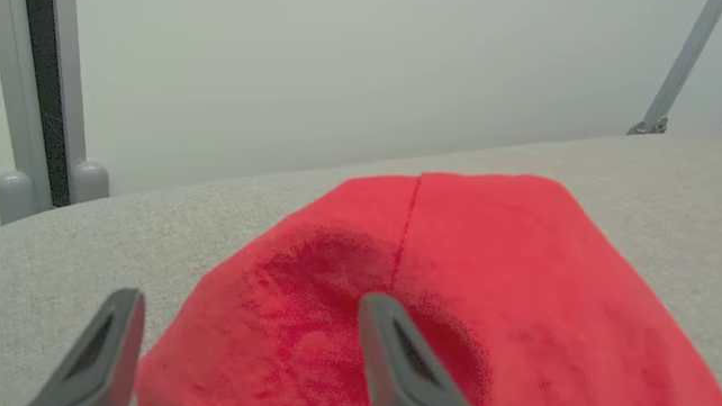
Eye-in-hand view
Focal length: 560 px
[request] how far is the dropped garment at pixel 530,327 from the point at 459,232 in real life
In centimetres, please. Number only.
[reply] 2.7
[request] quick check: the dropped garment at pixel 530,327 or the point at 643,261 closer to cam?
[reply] dropped garment at pixel 530,327
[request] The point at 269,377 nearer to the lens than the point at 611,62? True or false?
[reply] True.
